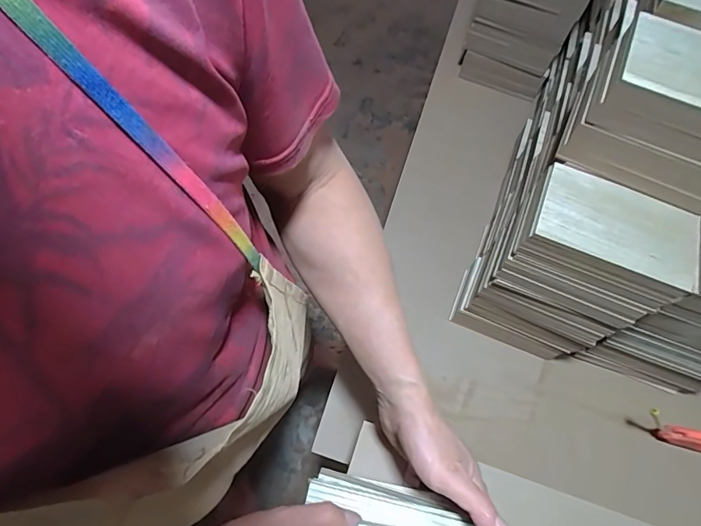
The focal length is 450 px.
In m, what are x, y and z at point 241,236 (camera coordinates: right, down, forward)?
(-0.062, -0.015, 0.255)

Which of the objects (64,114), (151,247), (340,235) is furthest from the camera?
(340,235)

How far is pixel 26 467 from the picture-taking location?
0.673ft

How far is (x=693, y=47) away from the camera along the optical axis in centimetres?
42.3

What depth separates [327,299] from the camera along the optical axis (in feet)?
1.394

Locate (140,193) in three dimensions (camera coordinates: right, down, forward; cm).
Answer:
(-8.6, -2.9, 18.5)

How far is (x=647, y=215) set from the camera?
0.481m

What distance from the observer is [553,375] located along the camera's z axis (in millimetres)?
695

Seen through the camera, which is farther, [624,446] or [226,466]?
[624,446]

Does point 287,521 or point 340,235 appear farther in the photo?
point 340,235

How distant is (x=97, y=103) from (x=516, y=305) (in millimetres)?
544

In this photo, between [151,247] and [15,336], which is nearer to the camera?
[15,336]

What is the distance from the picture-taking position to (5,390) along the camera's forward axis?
0.176 metres

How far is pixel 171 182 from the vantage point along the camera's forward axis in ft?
0.641

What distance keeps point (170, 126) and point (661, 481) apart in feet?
2.613

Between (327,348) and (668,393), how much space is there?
3.048ft

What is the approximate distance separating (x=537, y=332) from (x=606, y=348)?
0.367 feet

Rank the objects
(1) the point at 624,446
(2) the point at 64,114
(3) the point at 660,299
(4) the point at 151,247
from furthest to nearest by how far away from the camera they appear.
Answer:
(1) the point at 624,446 → (3) the point at 660,299 → (4) the point at 151,247 → (2) the point at 64,114

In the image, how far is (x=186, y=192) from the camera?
0.204m

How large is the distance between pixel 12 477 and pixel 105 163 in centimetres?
15.2

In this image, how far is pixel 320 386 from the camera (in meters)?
1.366

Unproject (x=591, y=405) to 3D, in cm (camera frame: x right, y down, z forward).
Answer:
(36.6, 21.7, 68.0)

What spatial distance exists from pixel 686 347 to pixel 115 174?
2.199 ft
